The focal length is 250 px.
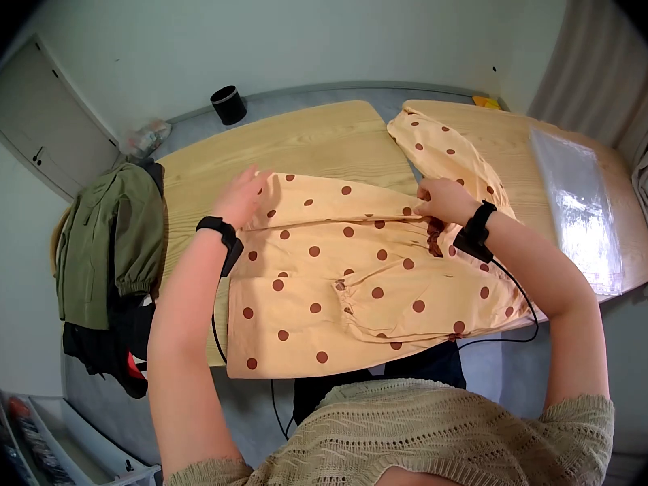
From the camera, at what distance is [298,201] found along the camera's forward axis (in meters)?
0.46

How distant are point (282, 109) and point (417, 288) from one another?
192.3 cm

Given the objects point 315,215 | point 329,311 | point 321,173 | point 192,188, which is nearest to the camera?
point 329,311

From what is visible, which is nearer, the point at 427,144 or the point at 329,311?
the point at 329,311

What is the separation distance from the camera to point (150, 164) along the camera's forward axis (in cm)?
60.6

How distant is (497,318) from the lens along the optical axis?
31.2 cm

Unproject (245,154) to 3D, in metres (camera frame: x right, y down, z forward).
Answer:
(-0.188, -0.214, 0.552)

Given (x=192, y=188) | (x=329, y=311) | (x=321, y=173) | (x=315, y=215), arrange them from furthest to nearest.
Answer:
(x=192, y=188), (x=321, y=173), (x=315, y=215), (x=329, y=311)

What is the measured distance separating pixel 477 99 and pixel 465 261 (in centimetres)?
200.0

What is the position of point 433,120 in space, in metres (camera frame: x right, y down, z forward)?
(0.253, -0.290, 0.493)

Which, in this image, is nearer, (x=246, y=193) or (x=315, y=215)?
(x=246, y=193)

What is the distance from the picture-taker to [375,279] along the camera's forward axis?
37.2 cm

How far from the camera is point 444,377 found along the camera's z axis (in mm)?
440

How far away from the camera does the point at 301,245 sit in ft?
1.40

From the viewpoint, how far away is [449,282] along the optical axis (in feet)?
1.09

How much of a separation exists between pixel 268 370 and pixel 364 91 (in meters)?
1.98

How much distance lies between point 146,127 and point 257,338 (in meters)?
2.19

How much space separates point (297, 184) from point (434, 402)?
0.42m

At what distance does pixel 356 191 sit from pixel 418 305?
230 mm

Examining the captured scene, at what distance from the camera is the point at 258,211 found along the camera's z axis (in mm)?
472

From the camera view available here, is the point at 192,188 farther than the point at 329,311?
Yes

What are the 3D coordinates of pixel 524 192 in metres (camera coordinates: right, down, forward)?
(0.444, -0.118, 0.413)

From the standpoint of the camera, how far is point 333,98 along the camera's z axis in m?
1.82
